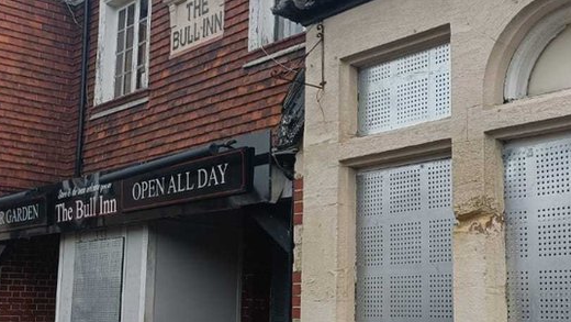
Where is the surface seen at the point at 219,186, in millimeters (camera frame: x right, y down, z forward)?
(-530, 204, 6461)

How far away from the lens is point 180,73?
31.3 ft

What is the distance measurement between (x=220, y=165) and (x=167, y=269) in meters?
2.04

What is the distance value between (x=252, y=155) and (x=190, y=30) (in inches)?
150

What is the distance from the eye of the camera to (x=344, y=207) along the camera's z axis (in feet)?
15.1

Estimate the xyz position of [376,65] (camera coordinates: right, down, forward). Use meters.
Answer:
(0.53, -0.55, 4.70)

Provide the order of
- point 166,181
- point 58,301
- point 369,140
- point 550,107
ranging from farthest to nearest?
point 58,301 > point 166,181 > point 369,140 > point 550,107

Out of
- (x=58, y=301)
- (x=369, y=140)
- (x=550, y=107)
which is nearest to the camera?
(x=550, y=107)

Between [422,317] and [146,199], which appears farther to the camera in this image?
[146,199]

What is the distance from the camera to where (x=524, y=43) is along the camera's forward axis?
12.9 ft

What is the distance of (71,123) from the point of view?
11597 millimetres

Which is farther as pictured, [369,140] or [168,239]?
[168,239]

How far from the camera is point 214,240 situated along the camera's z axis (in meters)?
8.58

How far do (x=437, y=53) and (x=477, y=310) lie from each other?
55.7 inches

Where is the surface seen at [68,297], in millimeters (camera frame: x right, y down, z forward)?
(-2442, 1537, 9108)

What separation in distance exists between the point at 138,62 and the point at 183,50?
1.25 metres

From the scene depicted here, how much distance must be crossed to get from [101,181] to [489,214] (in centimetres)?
521

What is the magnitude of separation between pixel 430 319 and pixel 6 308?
8.26m

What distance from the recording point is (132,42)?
35.7 ft

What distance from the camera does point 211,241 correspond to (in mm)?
8531

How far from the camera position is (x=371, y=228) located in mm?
4526

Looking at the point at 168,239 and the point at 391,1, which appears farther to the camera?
the point at 168,239

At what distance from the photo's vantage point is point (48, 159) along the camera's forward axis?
1146 centimetres
